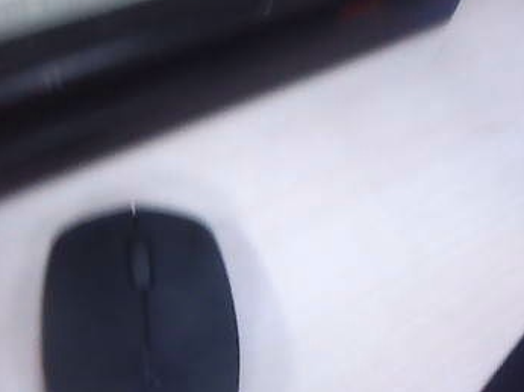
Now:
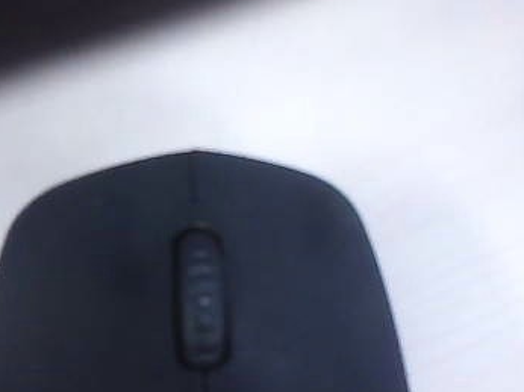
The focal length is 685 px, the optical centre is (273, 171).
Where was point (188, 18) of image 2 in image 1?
[154, 134]
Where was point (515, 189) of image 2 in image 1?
[338, 213]
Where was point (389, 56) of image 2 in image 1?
[264, 147]
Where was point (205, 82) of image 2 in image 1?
[166, 166]
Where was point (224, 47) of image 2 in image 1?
[175, 148]
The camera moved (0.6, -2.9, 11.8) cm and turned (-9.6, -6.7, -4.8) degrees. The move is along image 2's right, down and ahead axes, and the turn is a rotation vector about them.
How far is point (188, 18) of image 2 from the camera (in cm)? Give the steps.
Same point in image 1: (154, 134)
Lens distortion: small
Without the rotation = (154, 134) rotated by (9.6, 6.7, 4.8) degrees = (242, 11)
Disparity in x = 242 - 188 = 54 px
Pixels from centre = 242 - 273 = -31 px
Depth = (focal length * move right - pixels from centre * move ahead) / disparity = (685 * 0.6 - (-31) * 11.8) / 54 = (411 - (-365.8)) / 54 = 776.8 / 54 = 14.4 cm
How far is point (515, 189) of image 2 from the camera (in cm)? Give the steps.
Same point in image 1: (338, 213)
Lens distortion: small
Without the rotation = (338, 213) rotated by (9.6, 6.7, 4.8) degrees = (422, 106)
Disparity in x = 422 - 515 = -93 px
Pixels from centre = 422 - 273 = 149 px
Depth = (focal length * move right - pixels from centre * move ahead) / disparity = (685 * 0.6 - 149 * 11.8) / (-93) = (411 - 1758.2) / (-93) = -1347.2 / (-93) = 14.5 cm
